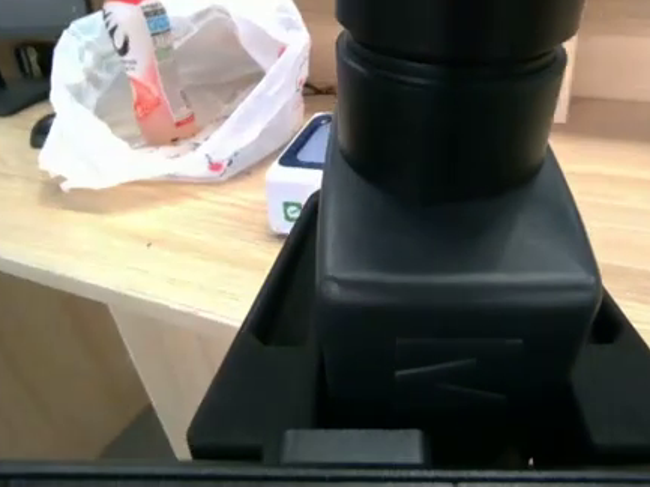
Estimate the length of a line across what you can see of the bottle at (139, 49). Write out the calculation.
Actual span ≈ 5.9 cm
Edge pixels: (120, 56), (171, 39)
Span in the image = √((171 - 120)² + (56 - 39)²) = 54 px
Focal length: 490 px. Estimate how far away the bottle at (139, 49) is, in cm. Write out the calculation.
Depth = focal length × actual span / span in the image = 490 × 5.9 / 54 = 53.5 cm
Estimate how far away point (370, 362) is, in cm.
6.8
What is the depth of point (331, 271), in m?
0.064
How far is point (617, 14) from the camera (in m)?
0.580
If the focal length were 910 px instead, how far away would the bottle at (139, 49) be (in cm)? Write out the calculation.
Depth = focal length × actual span / span in the image = 910 × 5.9 / 54 = 99.4 cm
